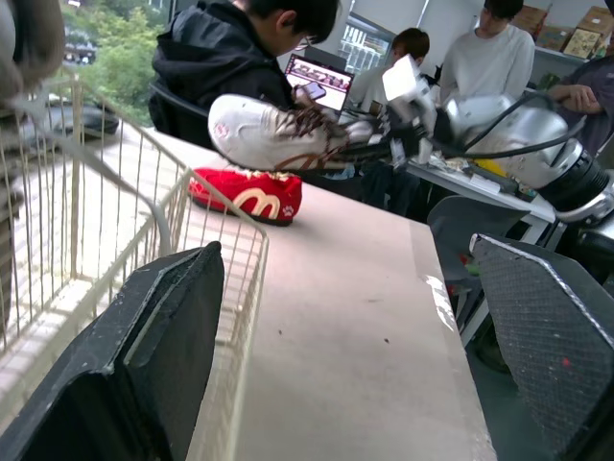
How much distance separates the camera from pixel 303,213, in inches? Around 23.2 in.
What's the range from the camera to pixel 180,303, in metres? Around 0.068 m.
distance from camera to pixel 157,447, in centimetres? Around 6.2 cm.
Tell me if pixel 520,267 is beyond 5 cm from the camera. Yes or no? Yes.
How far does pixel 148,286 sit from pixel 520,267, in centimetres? Around 7.5 cm.
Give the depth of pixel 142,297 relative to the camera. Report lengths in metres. Around 0.067 m.
